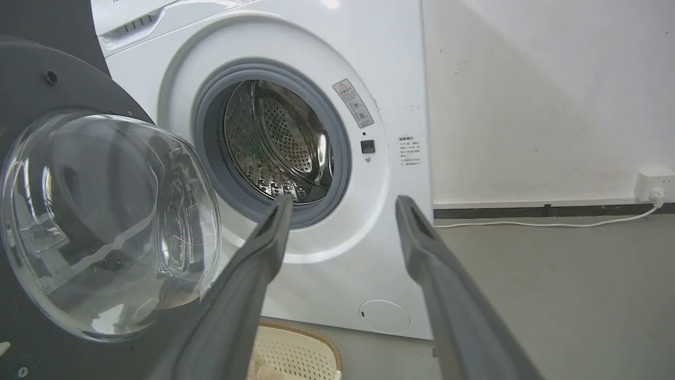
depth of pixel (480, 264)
In camera coordinates, pixel (480, 264) has a depth of 77 cm.

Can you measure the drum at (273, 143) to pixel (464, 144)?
The distance separating the drum at (273, 143) and pixel (464, 144) is roughly 63 cm.

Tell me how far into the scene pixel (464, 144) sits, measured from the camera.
Seen from the camera, pixel (464, 144) lies at a depth of 87 cm.

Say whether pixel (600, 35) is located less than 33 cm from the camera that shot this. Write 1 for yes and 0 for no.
0

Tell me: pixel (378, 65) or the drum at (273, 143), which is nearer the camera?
In the comparison between pixel (378, 65) and the drum at (273, 143), the closer to the camera is pixel (378, 65).

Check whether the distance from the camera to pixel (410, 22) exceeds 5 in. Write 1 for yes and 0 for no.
1

